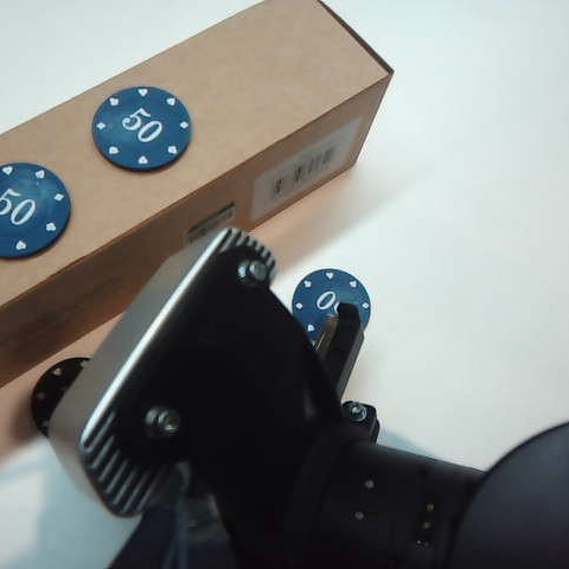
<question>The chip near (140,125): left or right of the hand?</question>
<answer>Left</answer>
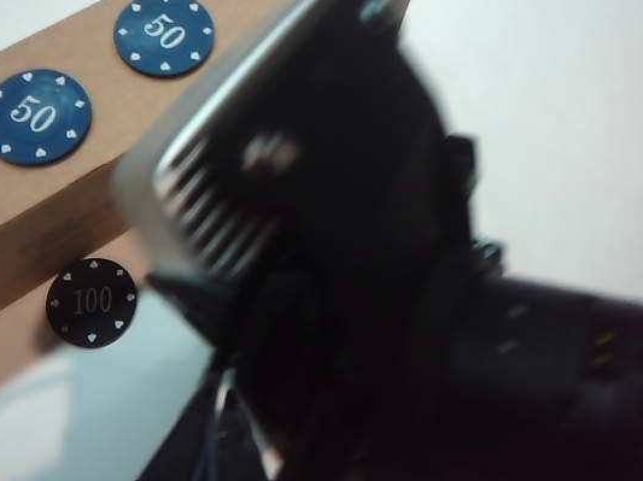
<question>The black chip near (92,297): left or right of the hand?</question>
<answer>Left</answer>
